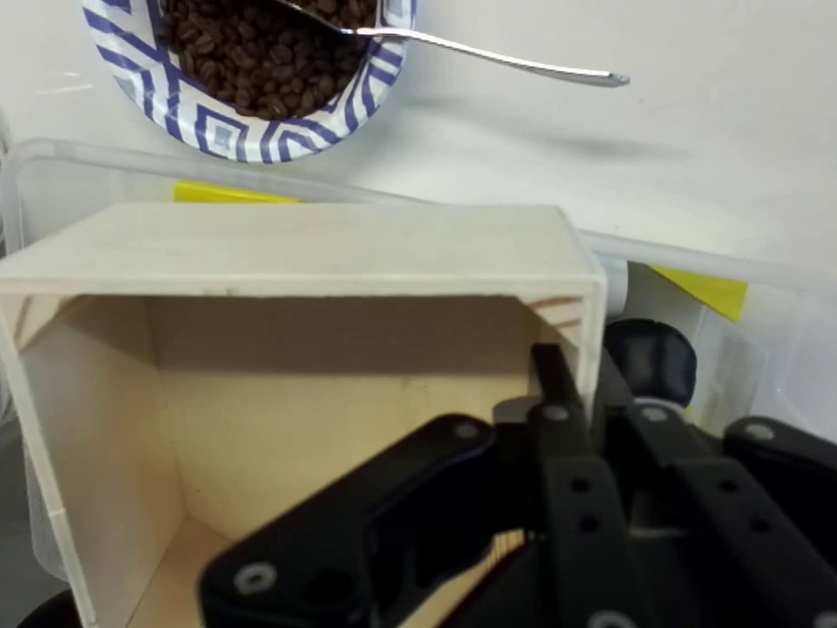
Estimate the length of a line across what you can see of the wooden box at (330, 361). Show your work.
True span ≈ 13.9 cm
Opposite edges: (31, 455), (602, 277)
Span in the image = √((602 - 31)² + (455 - 277)²) = 598 px
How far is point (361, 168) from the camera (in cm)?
33.0
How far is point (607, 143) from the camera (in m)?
0.316
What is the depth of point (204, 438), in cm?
21.7
